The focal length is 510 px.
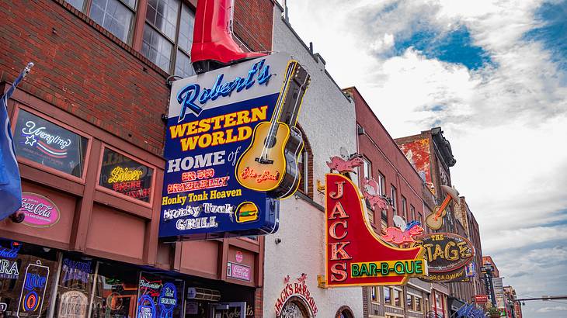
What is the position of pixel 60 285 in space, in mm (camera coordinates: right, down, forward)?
(-3226, 1841, 7441)

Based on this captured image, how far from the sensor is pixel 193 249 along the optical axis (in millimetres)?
9492

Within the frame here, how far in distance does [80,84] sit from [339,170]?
948cm

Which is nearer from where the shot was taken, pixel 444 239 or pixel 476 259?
pixel 444 239

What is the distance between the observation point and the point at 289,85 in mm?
8375

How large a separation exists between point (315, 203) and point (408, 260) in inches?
130

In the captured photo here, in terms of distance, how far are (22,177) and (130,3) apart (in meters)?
4.36

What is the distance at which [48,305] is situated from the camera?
7.19 metres

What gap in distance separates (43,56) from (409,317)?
64.3 ft

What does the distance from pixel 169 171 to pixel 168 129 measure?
0.89 metres

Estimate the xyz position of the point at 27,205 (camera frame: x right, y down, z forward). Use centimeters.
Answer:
(-336, 62, 673)

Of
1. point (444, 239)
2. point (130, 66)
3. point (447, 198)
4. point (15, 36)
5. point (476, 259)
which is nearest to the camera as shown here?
point (15, 36)

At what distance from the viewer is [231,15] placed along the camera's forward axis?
1042cm

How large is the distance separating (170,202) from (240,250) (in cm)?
286

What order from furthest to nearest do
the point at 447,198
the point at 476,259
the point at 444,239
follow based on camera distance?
the point at 476,259
the point at 447,198
the point at 444,239

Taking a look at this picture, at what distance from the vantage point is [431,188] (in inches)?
1407

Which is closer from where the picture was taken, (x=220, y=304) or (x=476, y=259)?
(x=220, y=304)

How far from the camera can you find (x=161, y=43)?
10.2 m

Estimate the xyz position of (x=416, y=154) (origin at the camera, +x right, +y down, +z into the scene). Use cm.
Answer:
(1036, -33, 3994)

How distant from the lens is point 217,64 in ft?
31.7

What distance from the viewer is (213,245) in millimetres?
10078

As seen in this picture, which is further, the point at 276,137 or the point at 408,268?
the point at 408,268

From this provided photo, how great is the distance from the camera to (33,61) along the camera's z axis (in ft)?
23.9
